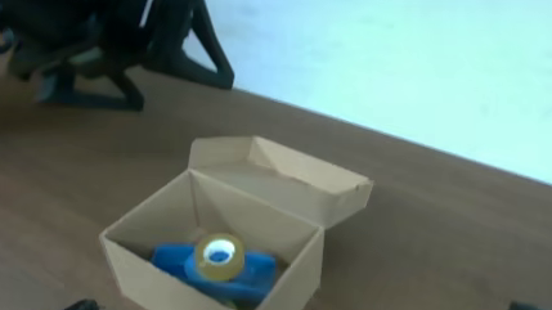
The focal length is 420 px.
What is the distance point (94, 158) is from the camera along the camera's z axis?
717 millimetres

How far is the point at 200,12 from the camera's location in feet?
0.912

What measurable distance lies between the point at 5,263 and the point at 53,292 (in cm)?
8.9

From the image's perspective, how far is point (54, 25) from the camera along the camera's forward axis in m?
0.248

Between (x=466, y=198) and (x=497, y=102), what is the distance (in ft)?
0.525

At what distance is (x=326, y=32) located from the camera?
0.736 meters

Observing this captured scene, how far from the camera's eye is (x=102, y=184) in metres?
0.663

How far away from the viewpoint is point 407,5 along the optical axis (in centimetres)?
63.5

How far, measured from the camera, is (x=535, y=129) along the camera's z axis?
24.37 inches

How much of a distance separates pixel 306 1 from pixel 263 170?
320 mm

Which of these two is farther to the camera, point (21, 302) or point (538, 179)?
point (538, 179)

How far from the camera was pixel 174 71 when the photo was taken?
0.838ft

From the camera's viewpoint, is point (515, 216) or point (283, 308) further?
point (515, 216)

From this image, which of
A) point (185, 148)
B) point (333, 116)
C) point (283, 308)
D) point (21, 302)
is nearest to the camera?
point (283, 308)

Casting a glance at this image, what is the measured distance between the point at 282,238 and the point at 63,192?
1.193 ft

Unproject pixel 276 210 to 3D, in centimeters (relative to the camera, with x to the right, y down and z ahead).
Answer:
(0.1, 6.2, 46.9)

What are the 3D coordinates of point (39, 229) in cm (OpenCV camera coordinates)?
(-31.9, 10.2, 58.6)

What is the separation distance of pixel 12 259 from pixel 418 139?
2.110 feet

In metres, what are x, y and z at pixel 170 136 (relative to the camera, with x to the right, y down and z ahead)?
(-0.187, -0.032, 0.766)

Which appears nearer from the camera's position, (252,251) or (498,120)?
(252,251)

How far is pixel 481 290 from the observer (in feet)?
1.600

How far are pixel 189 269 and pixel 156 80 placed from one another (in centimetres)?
58.6

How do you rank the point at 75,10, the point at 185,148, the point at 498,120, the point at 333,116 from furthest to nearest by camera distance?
the point at 333,116 → the point at 185,148 → the point at 498,120 → the point at 75,10
